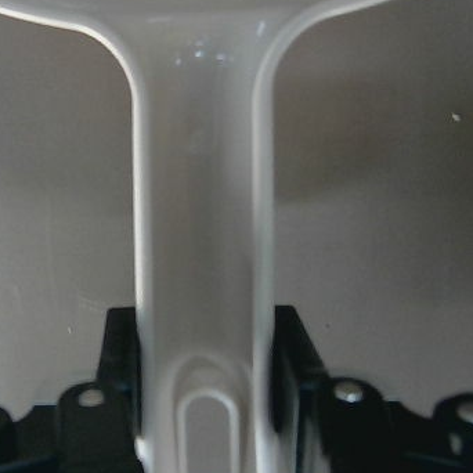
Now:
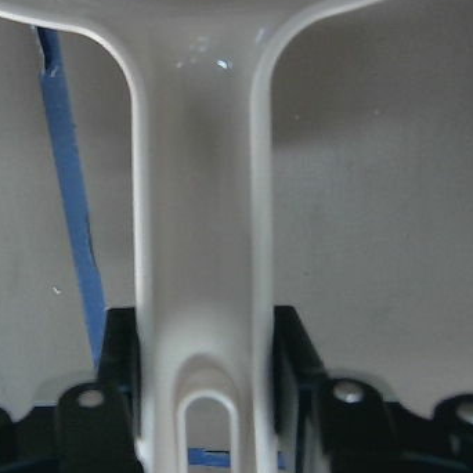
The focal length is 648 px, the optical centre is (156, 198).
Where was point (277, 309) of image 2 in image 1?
on the gripper
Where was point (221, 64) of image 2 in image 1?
moved
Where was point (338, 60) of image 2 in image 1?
out of view
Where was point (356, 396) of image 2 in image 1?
on the gripper
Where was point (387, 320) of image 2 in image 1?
out of view
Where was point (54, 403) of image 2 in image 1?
on the gripper
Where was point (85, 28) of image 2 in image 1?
moved
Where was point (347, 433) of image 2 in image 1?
on the gripper
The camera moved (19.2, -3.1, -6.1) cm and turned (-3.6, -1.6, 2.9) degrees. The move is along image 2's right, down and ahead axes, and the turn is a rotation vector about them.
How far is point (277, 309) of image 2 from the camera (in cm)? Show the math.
In image 1: it moves with the camera, so can't triangulate
Depth by eye ≈ 15.4 cm
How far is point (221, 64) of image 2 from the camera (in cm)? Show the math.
In image 1: it moved, so can't triangulate
Depth by eye ≈ 15.6 cm
